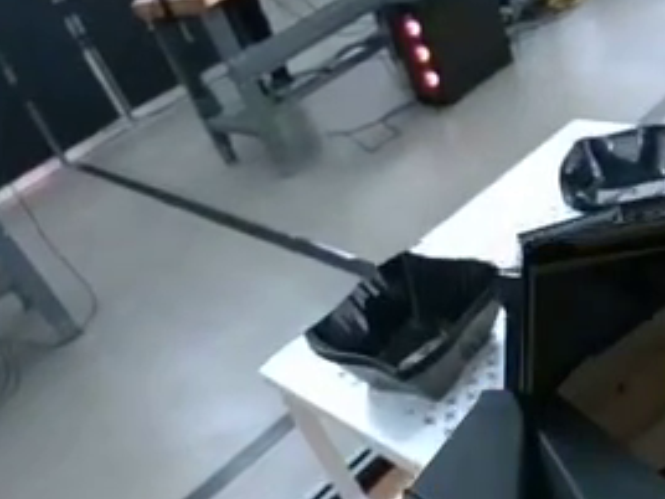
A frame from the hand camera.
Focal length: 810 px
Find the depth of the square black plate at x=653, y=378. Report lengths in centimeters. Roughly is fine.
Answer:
12
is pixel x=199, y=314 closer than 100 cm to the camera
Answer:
no
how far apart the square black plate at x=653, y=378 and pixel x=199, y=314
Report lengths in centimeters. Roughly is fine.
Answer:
280
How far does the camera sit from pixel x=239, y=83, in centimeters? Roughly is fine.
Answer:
348
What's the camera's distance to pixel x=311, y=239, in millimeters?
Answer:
2995
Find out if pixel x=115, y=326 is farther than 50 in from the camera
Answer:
yes
